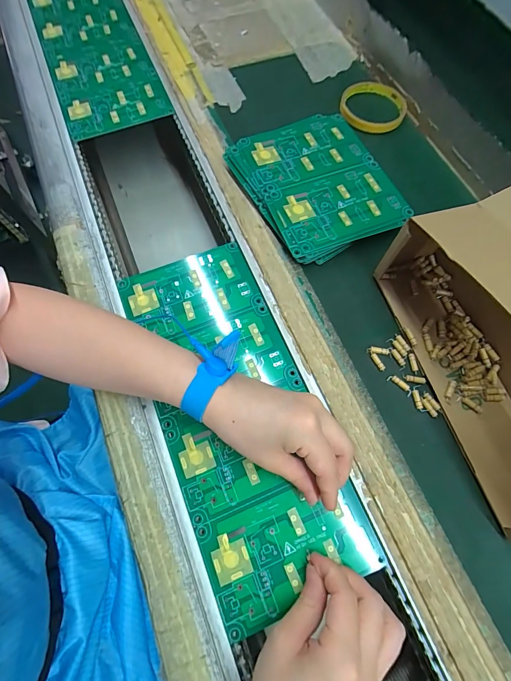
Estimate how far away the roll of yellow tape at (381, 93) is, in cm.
44.1
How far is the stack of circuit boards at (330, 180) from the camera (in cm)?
38.5
